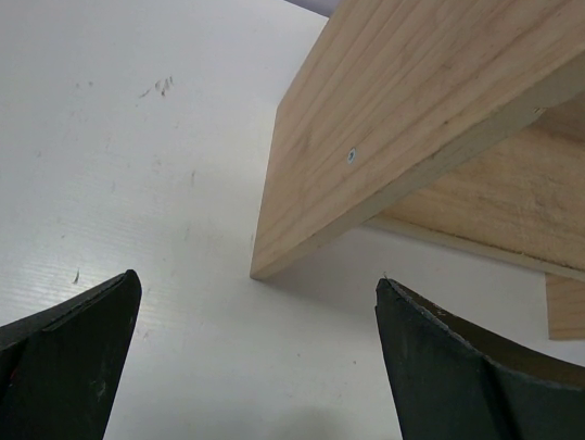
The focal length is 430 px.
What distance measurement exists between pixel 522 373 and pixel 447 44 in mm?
148

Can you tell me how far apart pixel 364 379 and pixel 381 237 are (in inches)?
6.10

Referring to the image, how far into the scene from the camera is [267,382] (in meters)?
0.394

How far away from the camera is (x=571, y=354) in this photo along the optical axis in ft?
1.742

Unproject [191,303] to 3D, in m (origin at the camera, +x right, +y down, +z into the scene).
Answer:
(-0.095, 0.078, 0.391)

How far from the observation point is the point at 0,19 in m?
0.406

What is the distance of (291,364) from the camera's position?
40.6 centimetres

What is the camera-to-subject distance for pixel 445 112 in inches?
6.61

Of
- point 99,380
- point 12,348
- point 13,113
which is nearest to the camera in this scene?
point 12,348

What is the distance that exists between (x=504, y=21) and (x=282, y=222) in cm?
22.8

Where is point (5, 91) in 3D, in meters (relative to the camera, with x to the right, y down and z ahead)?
(-0.269, -0.121, 0.388)

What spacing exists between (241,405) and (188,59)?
36.2cm

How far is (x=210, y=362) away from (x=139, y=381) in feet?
0.207

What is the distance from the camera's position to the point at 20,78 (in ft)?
1.299

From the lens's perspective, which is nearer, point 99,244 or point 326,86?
point 326,86

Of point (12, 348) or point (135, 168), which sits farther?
point (135, 168)

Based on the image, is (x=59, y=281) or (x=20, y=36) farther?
(x=20, y=36)

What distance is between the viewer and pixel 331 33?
13.83 inches

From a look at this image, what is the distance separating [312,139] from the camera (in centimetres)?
32.9

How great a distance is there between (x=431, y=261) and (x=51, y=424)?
462 mm

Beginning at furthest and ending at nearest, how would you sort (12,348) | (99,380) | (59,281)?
1. (59,281)
2. (99,380)
3. (12,348)

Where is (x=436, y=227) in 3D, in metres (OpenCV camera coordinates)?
(0.081, 0.004, 0.243)

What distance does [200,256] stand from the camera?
406mm
